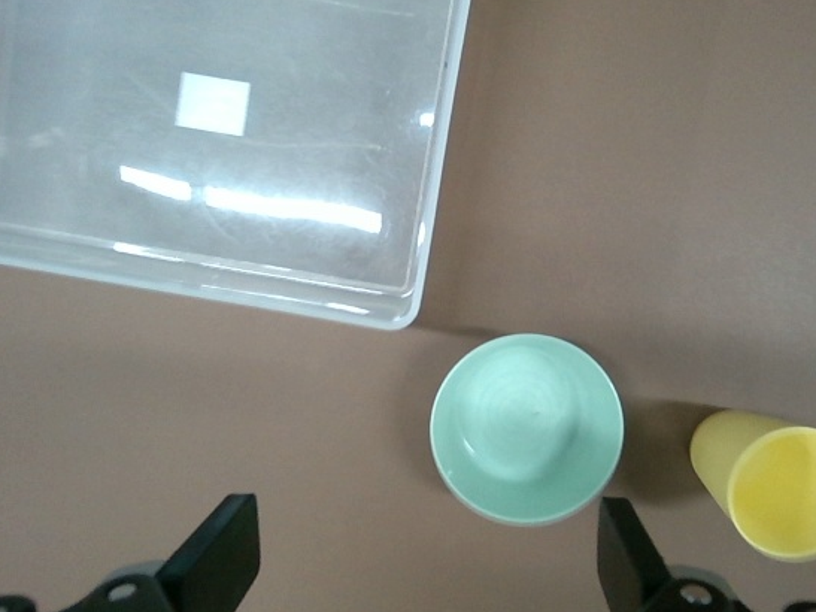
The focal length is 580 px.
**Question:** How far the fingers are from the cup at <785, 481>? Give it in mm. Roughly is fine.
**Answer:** 304 millimetres

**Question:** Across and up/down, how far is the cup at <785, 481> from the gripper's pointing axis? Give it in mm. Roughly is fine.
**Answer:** right: 218 millimetres / down: 65 millimetres

